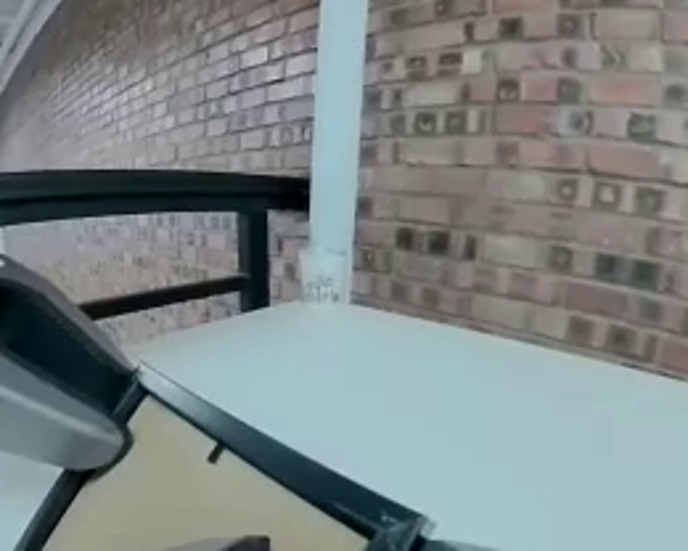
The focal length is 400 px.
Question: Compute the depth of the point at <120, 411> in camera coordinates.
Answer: 16 cm

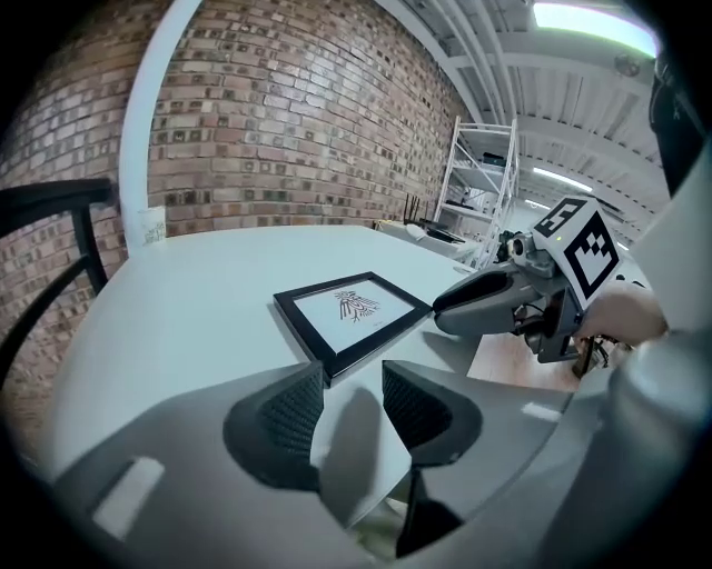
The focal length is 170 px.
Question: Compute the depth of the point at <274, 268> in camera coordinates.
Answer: 25 cm

